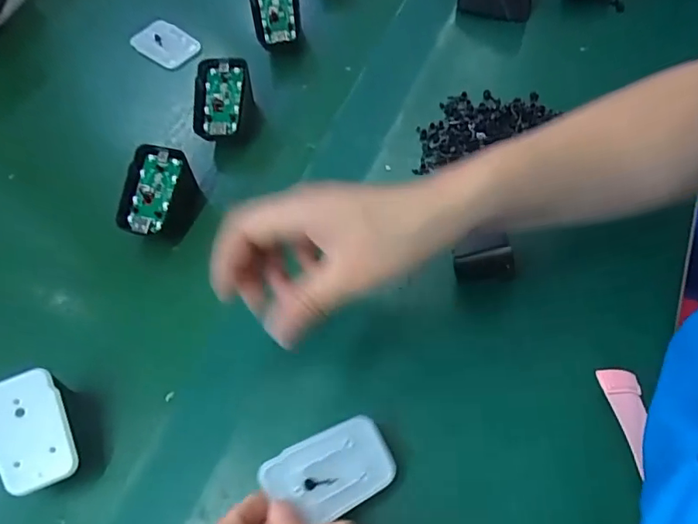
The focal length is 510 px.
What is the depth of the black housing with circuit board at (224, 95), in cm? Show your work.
Opposite edges: (224, 59), (224, 143)
Physical size ≈ 7.2 cm
Size in the image = 143 − 59 = 84 px
Depth = focal length × physical size ÷ size in the image = 510 × 7.2 ÷ 84 = 43.7 cm
